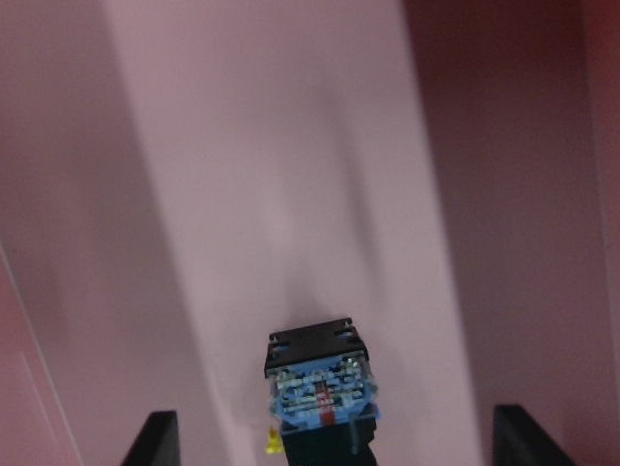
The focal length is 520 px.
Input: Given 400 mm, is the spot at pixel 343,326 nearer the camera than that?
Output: yes
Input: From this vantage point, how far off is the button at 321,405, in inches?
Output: about 6.6 in
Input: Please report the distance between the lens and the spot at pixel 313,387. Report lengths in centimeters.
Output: about 16.7 cm
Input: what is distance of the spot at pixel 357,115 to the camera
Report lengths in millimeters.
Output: about 180 mm
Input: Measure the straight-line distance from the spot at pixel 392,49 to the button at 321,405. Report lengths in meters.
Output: about 0.121 m
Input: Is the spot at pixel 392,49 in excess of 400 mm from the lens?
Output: no
